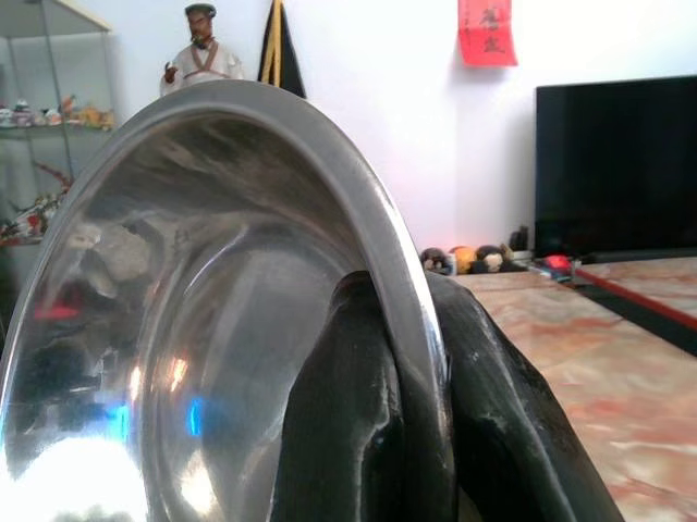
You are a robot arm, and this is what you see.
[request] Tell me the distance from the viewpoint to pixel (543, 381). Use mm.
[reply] Around 64 mm.
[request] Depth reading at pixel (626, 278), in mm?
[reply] About 929 mm.
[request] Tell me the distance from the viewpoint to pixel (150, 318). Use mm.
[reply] Approximately 164 mm.
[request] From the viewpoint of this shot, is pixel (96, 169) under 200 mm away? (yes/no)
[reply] yes
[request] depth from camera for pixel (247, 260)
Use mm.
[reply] Roughly 146 mm from the viewpoint.
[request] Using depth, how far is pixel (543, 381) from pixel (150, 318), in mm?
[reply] Just about 143 mm.
